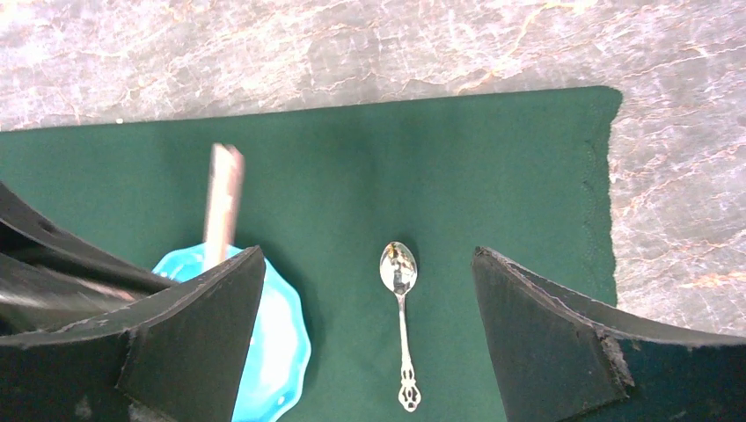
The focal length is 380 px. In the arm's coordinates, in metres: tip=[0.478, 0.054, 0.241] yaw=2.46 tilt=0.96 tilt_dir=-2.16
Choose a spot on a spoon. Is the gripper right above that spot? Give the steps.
Spoon: pixel (397, 267)
Where the gripper would land: (398, 244)
Offset right in the image: about -0.002 m
Offset up in the image: about -0.022 m
Image right, in the arm's axes = (cos(yaw), sin(yaw)) = (cos(2.46), sin(2.46)) = (-0.777, 0.630)
Image up, in the arm's axes = (-sin(yaw), cos(yaw)) = (-0.630, -0.777)
Move = offset right * image right + offset up * image up = -0.002 * (-0.777, 0.630) + (-0.022) * (-0.630, -0.777) = (0.015, 0.016) m
New position = tip + move = (0.478, 0.054) + (0.015, 0.016) = (0.493, 0.070) m
Distance to move = sqrt(0.015^2 + 0.016^2) = 0.022 m
Lined up (within 0.02 m)? 0.022 >= 0.02, so no
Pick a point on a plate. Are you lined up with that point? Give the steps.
Plate: pixel (270, 389)
Where the gripper would land: (398, 244)
Offset right in the image: about -0.130 m
Offset up in the image: about -0.145 m
Image right, in the arm's axes = (cos(yaw), sin(yaw)) = (cos(2.46), sin(2.46)) = (-0.777, 0.630)
Image up, in the arm's axes = (-sin(yaw), cos(yaw)) = (-0.630, -0.777)
Move = offset right * image right + offset up * image up = -0.130 * (-0.777, 0.630) + (-0.145) * (-0.630, -0.777) = (0.192, 0.031) m
New position = tip + move = (0.478, 0.054) + (0.192, 0.031) = (0.670, 0.085) m
Distance to move = sqrt(0.192^2 + 0.031^2) = 0.194 m
Lined up (within 0.02 m)? 0.194 >= 0.02, so no
